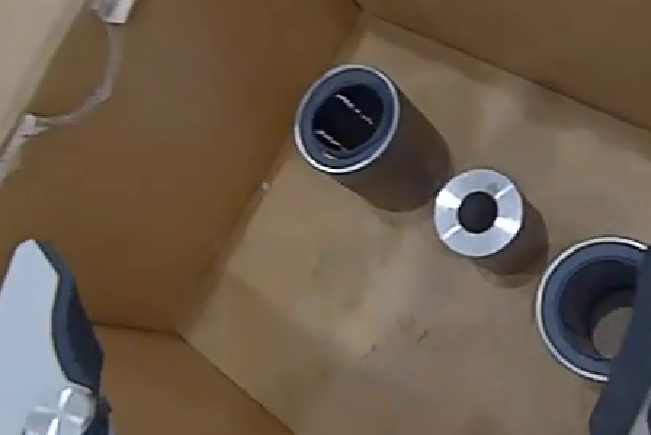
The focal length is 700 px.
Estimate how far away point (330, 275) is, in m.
0.370
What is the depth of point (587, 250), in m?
0.258
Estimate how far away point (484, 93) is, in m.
0.357
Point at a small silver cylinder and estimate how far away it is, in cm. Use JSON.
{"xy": [487, 220], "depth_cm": 30.3}
